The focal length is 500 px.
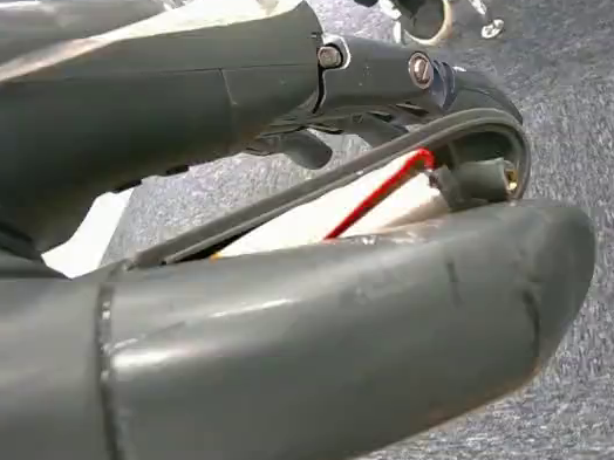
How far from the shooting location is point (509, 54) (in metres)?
1.03

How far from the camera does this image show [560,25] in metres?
0.98

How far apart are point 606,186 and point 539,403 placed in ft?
1.17

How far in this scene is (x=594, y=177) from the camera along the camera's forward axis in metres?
0.75

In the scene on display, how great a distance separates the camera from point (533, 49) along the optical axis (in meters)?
0.99

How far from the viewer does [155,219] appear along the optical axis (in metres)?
1.83

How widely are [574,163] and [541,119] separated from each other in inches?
5.25

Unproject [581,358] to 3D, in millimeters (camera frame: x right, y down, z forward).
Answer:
(368, 174, 620)

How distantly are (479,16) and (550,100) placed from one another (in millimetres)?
391

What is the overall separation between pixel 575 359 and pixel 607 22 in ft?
2.23

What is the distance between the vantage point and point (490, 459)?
63.5cm

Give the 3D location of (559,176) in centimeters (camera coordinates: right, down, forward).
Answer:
(42.5, -9.2, 79.4)

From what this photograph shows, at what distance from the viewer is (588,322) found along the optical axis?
0.64m

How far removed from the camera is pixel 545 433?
23.76 inches

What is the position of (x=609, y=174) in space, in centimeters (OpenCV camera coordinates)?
(47.8, -8.9, 73.1)

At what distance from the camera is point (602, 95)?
818mm
